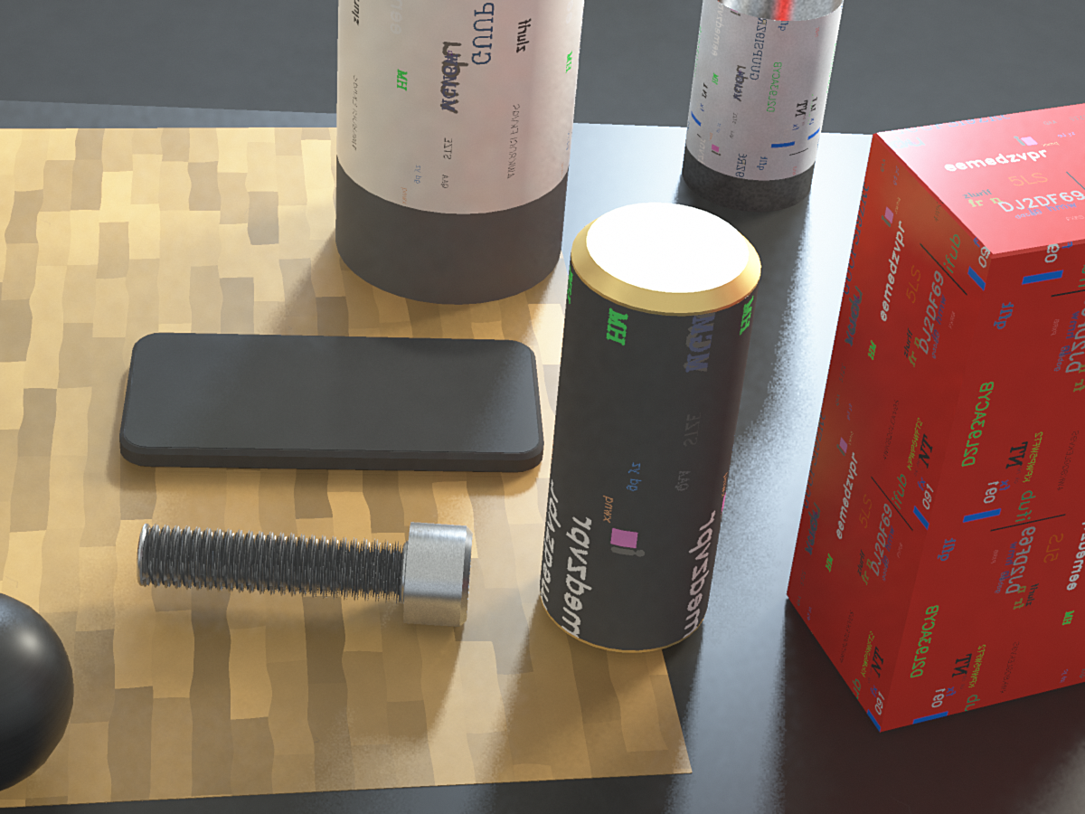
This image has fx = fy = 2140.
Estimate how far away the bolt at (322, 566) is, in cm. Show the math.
True size ≈ 10.1 cm
Edge pixels: (137, 554), (469, 576)
Apparent size = √((469 - 137)² + (576 - 554)²) = 333 px
Distance = focal length × true size / apparent size = 2140 × 10.1 / 333 = 64.9 cm
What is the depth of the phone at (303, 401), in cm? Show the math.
True size ≈ 14.1 cm
Edge pixels: (125, 398), (539, 407)
Apparent size = √((539 - 125)² + (407 - 398)²) = 414 px
Distance = focal length × true size / apparent size = 2140 × 14.1 / 414 = 72.9 cm
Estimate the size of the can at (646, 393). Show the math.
True size ≈ 13.9 cm
Edge pixels: (610, 651), (673, 205)
Apparent size = √((673 - 610)² + (651 - 205)²) = 450 px
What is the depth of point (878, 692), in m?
0.634
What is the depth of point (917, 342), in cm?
57.7
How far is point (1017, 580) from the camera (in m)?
0.618
